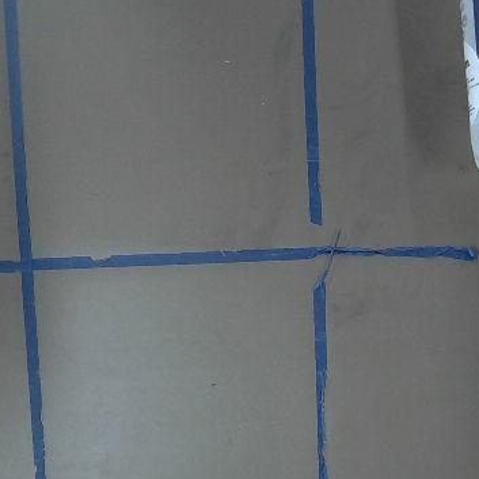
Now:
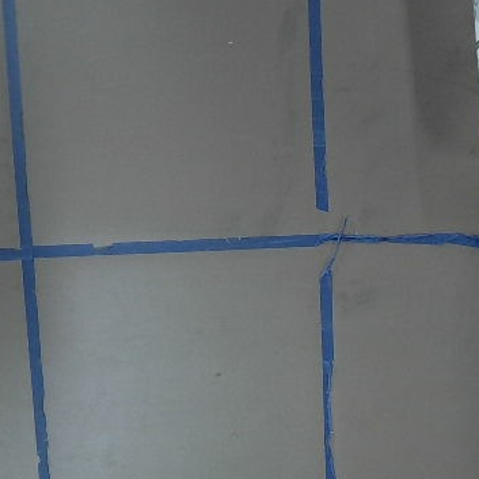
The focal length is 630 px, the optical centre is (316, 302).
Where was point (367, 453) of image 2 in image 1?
[360, 463]
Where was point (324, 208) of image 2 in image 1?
[318, 222]
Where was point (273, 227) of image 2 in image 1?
[268, 240]
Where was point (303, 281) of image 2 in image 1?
[297, 293]
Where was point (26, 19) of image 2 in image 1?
[28, 38]
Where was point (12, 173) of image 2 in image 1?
[13, 187]
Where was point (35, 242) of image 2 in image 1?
[34, 254]
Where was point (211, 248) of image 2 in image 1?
[207, 261]
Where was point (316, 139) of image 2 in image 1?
[310, 154]
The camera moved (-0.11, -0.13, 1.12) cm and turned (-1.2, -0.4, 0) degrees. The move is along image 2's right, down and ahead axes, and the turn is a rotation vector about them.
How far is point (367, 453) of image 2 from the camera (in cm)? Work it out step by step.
Match in image 1: (360, 463)
Lens distortion: small
With the camera's turn undone = (360, 463) rotated by (1.2, 0.4, 0) degrees = (364, 449)
Shift in y = 449 − 453 = -4 px, too small to triangulate
Depth by eye ≈ 53.8 cm
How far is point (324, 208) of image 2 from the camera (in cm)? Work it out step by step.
Match in image 1: (318, 222)
Lens distortion: small
With the camera's turn undone = (318, 222) rotated by (1.2, 0.4, 0) degrees = (322, 209)
Shift in x = 322 − 324 = -2 px, too small to triangulate
Depth by eye ≈ 51.6 cm
